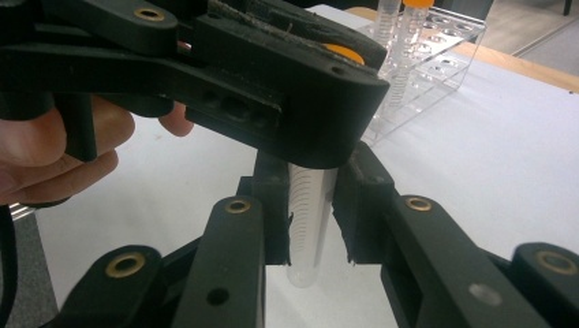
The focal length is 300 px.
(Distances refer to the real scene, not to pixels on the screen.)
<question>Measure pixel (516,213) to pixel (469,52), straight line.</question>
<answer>Close to 327mm.</answer>
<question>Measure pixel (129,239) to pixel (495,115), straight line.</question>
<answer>Close to 349mm.</answer>
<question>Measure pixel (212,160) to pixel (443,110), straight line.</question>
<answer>Close to 237mm.</answer>
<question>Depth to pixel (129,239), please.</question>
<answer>Around 202mm.</answer>
